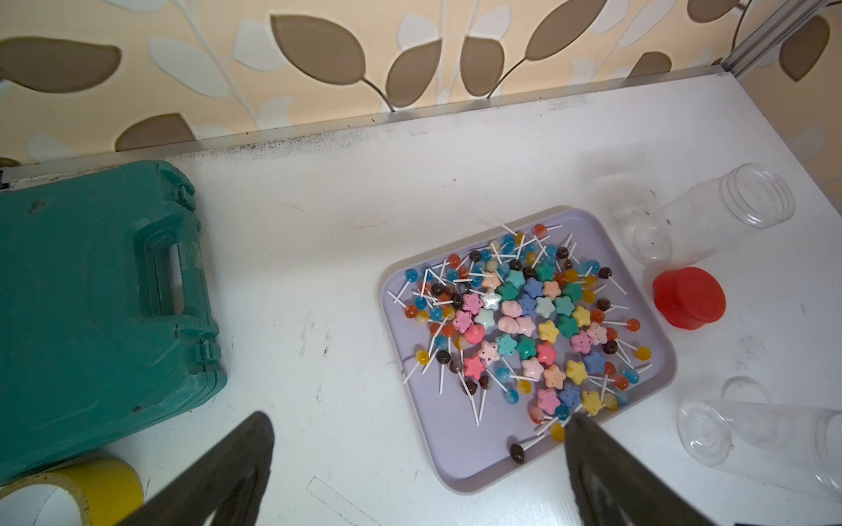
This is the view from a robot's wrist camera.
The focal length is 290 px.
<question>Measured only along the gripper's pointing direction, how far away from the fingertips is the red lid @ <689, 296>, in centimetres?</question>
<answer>Something like 23.5 cm.</answer>
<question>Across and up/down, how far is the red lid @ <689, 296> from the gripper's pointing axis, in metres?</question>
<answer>Move 0.325 m to the right and 0.106 m down.</answer>
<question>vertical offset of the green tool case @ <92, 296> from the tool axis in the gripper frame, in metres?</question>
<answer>Go 0.055 m down.</answer>
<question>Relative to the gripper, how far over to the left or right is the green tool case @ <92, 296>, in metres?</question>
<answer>Best guess: 0.291 m to the left.</answer>
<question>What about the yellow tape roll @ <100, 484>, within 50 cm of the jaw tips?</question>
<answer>yes</answer>
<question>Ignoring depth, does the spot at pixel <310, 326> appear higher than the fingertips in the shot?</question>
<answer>Yes.</answer>
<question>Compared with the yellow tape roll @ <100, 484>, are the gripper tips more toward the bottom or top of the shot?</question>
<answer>The gripper tips are closer to the top edge than the yellow tape roll @ <100, 484>.</answer>
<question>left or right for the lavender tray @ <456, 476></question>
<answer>I'm going with right.</answer>
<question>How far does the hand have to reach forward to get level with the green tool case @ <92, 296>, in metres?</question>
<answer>Approx. 0.158 m.</answer>
